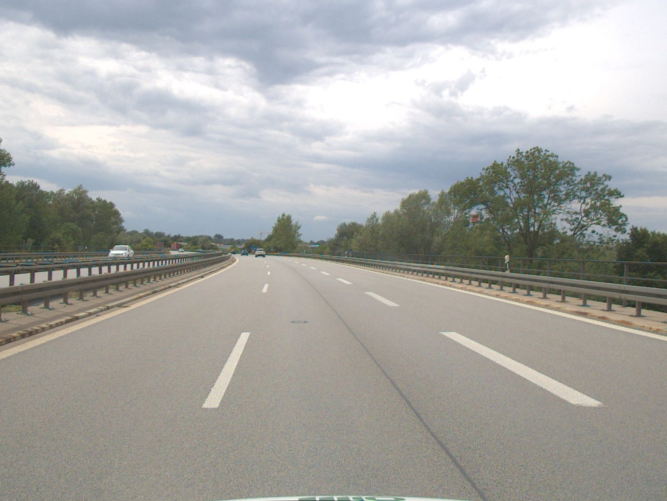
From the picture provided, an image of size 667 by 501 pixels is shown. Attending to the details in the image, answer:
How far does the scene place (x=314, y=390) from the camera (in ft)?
23.6

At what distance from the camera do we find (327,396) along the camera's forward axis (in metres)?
6.90

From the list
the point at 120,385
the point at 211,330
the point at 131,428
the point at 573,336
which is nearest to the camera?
the point at 131,428

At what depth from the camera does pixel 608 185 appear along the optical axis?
64471 mm

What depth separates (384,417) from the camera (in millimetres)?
6137

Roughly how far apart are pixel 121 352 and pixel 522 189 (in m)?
66.6

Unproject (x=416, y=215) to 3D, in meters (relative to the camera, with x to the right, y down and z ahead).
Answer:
(9.57, -3.83, 78.21)

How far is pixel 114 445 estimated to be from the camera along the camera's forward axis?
16.9 ft

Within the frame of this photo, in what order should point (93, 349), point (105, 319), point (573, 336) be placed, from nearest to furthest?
point (93, 349) < point (573, 336) < point (105, 319)

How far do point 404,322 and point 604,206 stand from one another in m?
52.6

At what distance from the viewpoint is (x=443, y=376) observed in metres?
8.10

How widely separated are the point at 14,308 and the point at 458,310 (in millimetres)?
10119

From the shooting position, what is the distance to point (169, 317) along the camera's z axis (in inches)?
580

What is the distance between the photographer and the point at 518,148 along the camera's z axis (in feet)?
221

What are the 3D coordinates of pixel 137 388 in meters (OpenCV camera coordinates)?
(-2.11, 1.42, 7.23)

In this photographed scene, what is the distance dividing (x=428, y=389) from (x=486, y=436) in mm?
1851

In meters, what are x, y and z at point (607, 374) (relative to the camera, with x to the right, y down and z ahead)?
(3.27, 1.41, 8.13)

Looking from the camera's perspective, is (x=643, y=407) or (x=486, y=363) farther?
(x=486, y=363)

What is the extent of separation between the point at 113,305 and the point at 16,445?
13018mm

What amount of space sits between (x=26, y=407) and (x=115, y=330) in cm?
626

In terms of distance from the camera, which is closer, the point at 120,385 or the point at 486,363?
the point at 120,385

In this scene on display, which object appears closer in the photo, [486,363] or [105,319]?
[486,363]

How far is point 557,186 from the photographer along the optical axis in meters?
72.0
